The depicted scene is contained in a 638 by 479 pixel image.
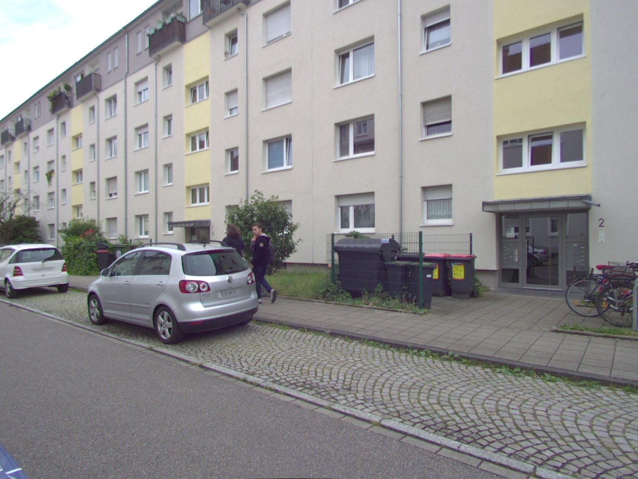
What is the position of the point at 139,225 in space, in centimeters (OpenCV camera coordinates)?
(-1156, -86, 2496)

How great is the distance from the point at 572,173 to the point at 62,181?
117ft

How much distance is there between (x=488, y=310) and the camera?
8.08 metres

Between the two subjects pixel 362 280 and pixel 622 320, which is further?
pixel 362 280

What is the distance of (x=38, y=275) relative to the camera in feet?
38.8

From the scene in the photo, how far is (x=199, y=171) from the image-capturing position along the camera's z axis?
2058 centimetres

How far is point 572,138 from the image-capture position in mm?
12760

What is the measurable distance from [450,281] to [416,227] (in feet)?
10.5

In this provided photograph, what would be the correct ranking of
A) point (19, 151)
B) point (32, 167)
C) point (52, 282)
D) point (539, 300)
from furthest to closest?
point (19, 151) > point (32, 167) > point (52, 282) > point (539, 300)

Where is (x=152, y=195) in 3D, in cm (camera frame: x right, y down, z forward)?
(-1010, -257, 2353)

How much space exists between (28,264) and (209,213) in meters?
9.18

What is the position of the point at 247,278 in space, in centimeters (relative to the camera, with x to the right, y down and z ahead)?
(-123, 64, 675)

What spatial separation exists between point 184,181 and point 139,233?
6166 millimetres

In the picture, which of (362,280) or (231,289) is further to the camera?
(362,280)

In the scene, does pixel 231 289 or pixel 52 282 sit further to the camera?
pixel 52 282

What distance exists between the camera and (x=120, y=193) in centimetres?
2599

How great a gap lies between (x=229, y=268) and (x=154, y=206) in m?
18.9

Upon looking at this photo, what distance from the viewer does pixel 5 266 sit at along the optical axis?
11.6 metres

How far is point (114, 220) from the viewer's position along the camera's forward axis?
26839mm

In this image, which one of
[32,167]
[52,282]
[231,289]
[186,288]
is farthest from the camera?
[32,167]

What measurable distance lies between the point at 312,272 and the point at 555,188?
741cm

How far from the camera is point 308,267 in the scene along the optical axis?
1627 cm

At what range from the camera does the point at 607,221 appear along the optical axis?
10252mm
